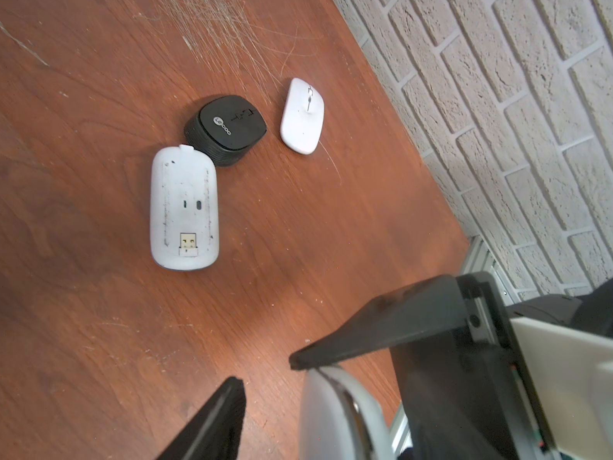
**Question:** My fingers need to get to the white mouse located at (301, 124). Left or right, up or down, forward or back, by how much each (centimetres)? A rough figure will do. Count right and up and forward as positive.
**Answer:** -4, 5, 31

